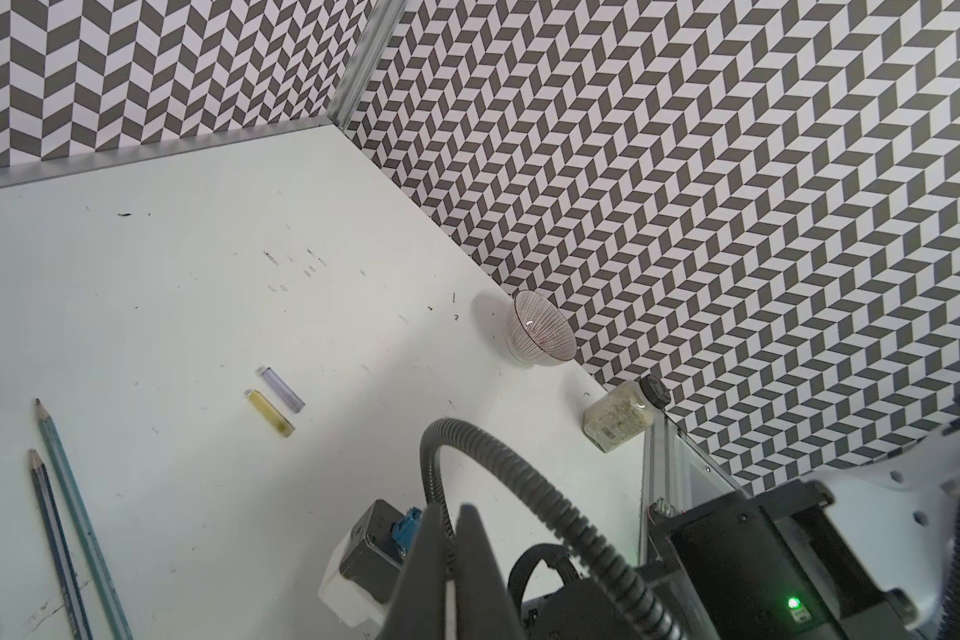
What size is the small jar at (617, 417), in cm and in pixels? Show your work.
True size ≈ 11.7 cm
Edge pixels: (590, 438), (662, 384)
Apparent size = √((662 - 590)² + (438 - 384)²) = 90 px
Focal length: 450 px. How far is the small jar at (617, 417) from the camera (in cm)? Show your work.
Depth = focal length · true size / apparent size = 450 · 11.7 / 90 = 58.5 cm
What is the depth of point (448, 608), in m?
0.07
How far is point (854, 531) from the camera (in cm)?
20.9
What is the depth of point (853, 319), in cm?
61.7
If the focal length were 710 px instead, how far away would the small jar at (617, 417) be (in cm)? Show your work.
Depth = focal length · true size / apparent size = 710 · 11.7 / 90 = 92.3 cm
